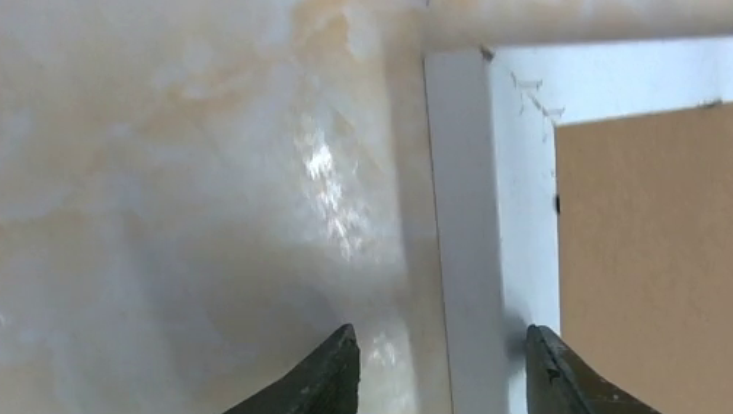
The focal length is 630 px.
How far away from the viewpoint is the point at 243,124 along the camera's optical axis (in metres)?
0.14

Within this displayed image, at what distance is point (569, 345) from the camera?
15.8cm

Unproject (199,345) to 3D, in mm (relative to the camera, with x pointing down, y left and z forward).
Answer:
(29, 35, 136)

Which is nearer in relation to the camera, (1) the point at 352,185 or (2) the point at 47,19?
(2) the point at 47,19

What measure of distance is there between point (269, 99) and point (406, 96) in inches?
1.29

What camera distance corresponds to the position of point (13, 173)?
0.12m

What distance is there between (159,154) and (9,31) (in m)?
0.03

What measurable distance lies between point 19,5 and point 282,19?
4.6cm

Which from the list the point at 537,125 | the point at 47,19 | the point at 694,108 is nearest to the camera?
the point at 47,19

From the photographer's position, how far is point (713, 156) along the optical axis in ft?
0.57

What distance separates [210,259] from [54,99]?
0.132 feet

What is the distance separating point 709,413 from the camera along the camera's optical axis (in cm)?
19.1

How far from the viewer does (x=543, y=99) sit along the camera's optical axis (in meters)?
0.14

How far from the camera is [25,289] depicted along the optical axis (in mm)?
121

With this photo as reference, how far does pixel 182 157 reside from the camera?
13.0 centimetres

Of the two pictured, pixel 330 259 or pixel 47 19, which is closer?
pixel 47 19

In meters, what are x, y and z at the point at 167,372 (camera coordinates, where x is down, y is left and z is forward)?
(0.035, 0.041, 0.134)

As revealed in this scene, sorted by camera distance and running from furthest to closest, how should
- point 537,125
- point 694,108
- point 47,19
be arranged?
point 694,108
point 537,125
point 47,19

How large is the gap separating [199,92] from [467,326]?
0.266 feet

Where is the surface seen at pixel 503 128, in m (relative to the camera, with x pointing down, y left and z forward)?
(-0.017, -0.030, 0.136)

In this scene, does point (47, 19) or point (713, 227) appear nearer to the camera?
point (47, 19)

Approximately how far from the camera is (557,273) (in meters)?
0.15

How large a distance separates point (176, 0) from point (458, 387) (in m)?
0.11
